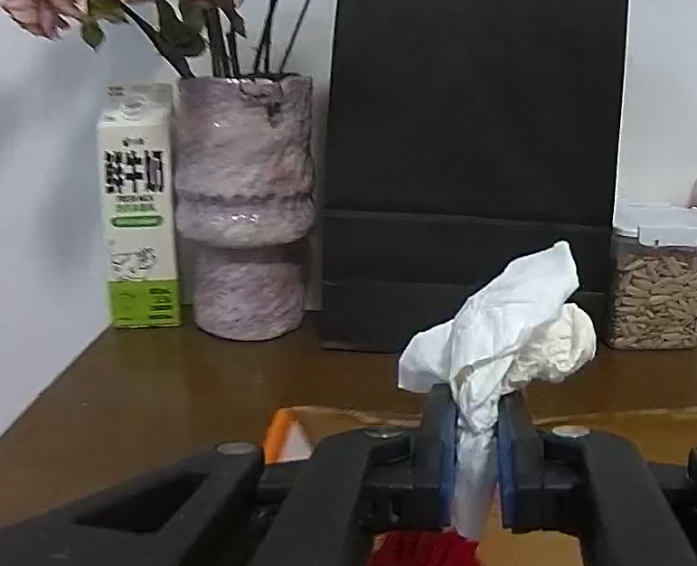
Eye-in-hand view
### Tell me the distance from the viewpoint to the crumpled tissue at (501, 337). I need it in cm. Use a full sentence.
The camera sees the crumpled tissue at (501, 337) at a depth of 14.0 centimetres.

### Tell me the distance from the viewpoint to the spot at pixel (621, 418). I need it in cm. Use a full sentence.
The camera sees the spot at pixel (621, 418) at a depth of 35.4 centimetres.

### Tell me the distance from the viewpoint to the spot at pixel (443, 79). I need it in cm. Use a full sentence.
The camera sees the spot at pixel (443, 79) at a depth of 54.7 centimetres.

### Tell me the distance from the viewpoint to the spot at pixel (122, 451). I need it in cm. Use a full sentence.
The camera sees the spot at pixel (122, 451) at a depth of 45.3 centimetres.

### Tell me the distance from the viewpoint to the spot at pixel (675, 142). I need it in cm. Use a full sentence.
The camera sees the spot at pixel (675, 142) at a depth of 63.2 centimetres.

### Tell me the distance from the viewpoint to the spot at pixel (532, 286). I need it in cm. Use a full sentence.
The camera sees the spot at pixel (532, 286) at a depth of 15.2 centimetres.

